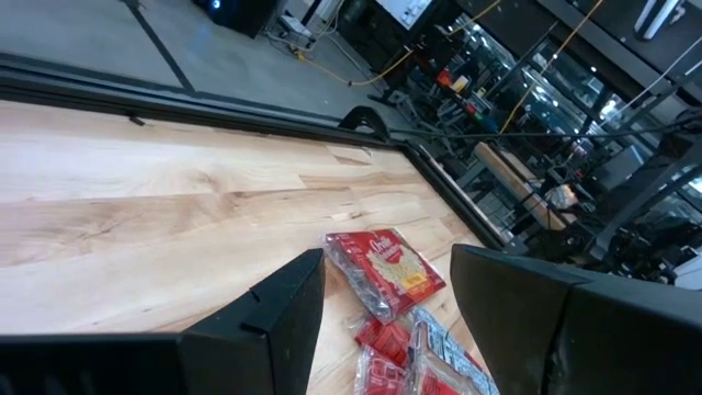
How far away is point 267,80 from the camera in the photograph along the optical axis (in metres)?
2.513

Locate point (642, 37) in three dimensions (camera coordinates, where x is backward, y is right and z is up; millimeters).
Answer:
(-3207, 2626, 1495)

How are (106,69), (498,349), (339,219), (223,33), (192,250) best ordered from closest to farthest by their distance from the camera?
(498,349) → (192,250) → (339,219) → (106,69) → (223,33)

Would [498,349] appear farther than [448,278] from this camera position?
No

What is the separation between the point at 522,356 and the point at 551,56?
405.8 centimetres

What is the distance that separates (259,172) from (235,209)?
76mm

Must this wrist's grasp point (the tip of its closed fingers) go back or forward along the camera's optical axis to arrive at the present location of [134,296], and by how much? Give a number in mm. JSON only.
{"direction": "forward", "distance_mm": 109}

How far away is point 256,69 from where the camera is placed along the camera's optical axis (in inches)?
98.85

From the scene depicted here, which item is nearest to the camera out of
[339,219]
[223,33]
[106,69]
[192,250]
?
[192,250]

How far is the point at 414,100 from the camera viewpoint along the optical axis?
3631 mm

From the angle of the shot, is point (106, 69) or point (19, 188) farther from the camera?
point (106, 69)

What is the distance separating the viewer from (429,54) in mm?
3491

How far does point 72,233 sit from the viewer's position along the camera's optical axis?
0.222m

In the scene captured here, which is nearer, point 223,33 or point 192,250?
point 192,250

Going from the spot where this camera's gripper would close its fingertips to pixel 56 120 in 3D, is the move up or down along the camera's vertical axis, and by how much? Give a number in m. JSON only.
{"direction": "up", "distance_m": 0.082}

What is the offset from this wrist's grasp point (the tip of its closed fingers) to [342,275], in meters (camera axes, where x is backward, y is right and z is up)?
(-0.256, -0.022, -0.057)

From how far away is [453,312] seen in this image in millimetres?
465

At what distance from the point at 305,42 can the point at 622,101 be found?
303.5 centimetres

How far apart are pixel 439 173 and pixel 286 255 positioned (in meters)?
0.573

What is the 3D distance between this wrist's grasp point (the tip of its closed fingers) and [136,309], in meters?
0.183

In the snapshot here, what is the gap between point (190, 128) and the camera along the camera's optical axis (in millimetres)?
371

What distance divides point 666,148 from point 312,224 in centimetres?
65.5

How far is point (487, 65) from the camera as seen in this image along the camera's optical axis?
341.3 cm

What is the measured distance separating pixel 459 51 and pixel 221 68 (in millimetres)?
2320

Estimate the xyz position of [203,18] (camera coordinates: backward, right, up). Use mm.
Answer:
(-2596, -1114, 1354)

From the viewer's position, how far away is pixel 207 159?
35.6cm

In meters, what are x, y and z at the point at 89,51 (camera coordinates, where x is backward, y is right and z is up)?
(-1.558, -1.176, 0.668)
